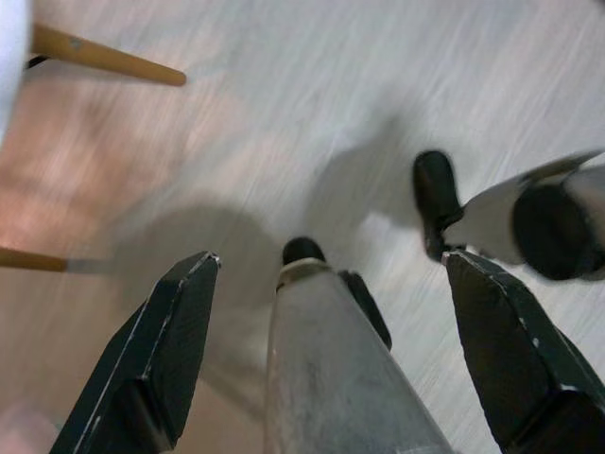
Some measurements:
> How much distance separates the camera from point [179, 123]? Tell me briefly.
637mm or so.
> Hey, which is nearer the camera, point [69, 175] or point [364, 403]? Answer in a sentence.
The nearer one is point [364, 403].
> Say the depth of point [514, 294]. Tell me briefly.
Roughly 80mm.
